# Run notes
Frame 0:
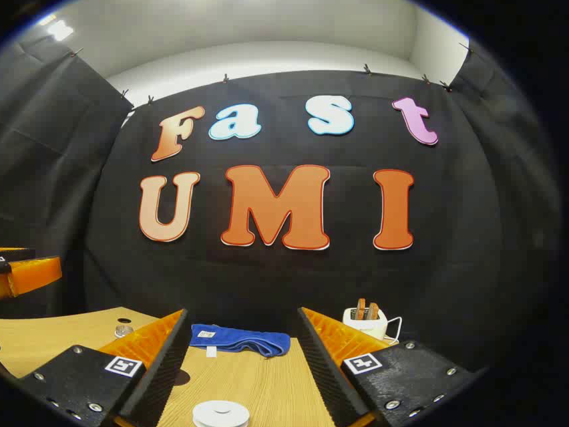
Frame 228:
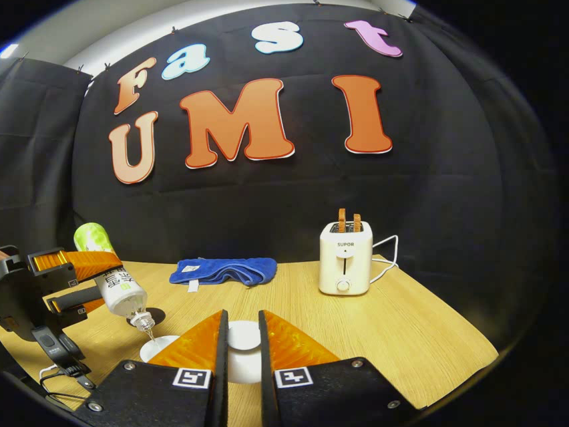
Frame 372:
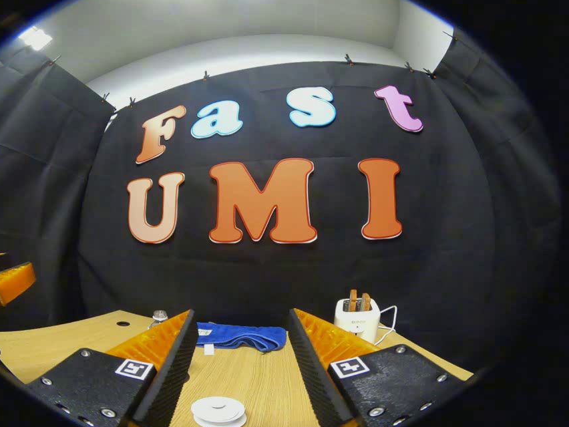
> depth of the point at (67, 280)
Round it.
21 in
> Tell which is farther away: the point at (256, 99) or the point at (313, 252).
the point at (256, 99)
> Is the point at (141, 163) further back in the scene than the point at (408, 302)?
yep
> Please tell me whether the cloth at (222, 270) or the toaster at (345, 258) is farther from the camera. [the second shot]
the cloth
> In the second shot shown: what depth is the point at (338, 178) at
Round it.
22 in
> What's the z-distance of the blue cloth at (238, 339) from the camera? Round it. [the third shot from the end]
20 in
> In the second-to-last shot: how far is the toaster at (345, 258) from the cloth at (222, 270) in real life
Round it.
13 in
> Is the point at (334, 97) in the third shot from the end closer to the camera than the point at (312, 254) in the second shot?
nope
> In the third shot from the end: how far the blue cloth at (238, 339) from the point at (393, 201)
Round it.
26 in
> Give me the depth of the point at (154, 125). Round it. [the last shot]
32 in
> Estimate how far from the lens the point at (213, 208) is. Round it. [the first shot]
27 in
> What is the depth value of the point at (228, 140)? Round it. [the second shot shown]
23 in
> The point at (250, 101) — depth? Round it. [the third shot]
31 in
